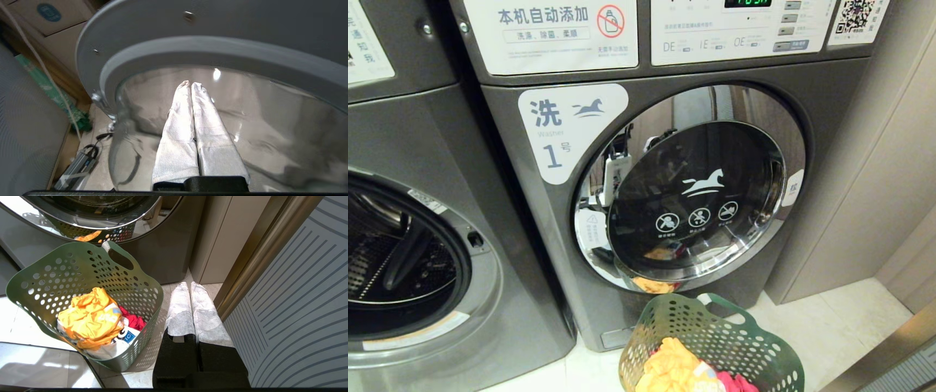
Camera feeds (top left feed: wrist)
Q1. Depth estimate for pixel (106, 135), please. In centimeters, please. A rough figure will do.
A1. 107

